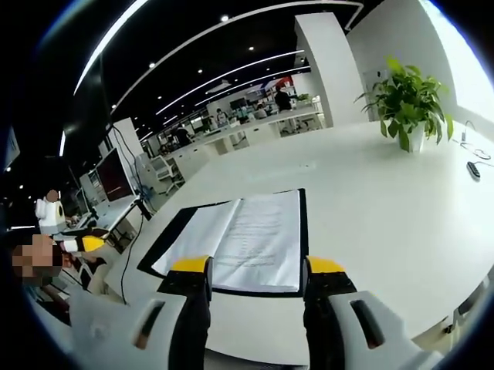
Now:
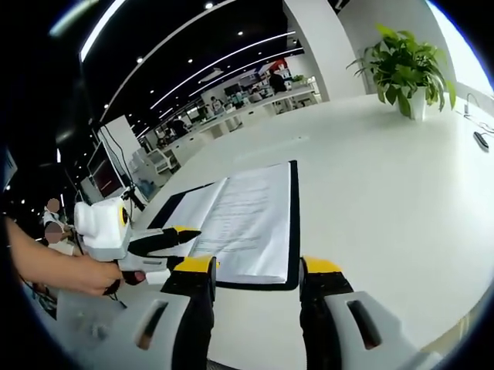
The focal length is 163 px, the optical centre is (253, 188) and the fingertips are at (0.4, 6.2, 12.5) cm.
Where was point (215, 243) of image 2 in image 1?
[236, 259]
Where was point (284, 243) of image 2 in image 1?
[296, 261]
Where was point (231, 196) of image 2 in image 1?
[246, 218]
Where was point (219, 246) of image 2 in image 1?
[240, 261]
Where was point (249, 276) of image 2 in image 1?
[269, 286]
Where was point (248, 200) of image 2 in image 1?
[263, 223]
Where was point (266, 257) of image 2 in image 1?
[282, 272]
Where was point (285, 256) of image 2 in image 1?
[297, 271]
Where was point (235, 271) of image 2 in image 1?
[257, 283]
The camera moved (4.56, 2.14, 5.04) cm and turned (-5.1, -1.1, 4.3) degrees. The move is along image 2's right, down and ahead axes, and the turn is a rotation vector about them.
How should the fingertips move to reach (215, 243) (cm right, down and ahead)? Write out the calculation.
In image 1: (236, 259)
Lens distortion: small
Without the rotation = (236, 259) rotated by (5.1, 1.1, -4.3) degrees = (244, 243)
Shift in x = 244 − 215 = 29 px
Pixels from centre = 244 − 253 = -9 px
Depth = (focal length × move right − pixels from centre × move ahead) ÷ shift = (163 × 4.56 − (-9) × 5.04) ÷ 29 = (743.28 − (-45.36)) ÷ 29 = 788.64 ÷ 29 = 27.2 cm
Right of the camera ≈ -6.7 cm
Down from the camera ≈ 9.9 cm
From the fingertips = (right, down, depth) − fingertips = (-6.7, 9.9, 27.2) − (0.4, 6.2, 12.5) = (-7.1, 3.7, 14.7) cm
Between the fingers? no
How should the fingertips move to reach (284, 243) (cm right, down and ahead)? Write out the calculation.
In image 1: (296, 261)
Lens distortion: too large to triangulate
Depth by eye ≈ 21.5 cm
Right of the camera ≈ 4.3 cm
Down from the camera ≈ 7.7 cm
From the fingertips = (right, down, depth) − fingertips = (4.3, 7.7, 21.5) − (0.4, 6.2, 12.5) = (3.9, 1.5, 9.0) cm
Between the fingers? no
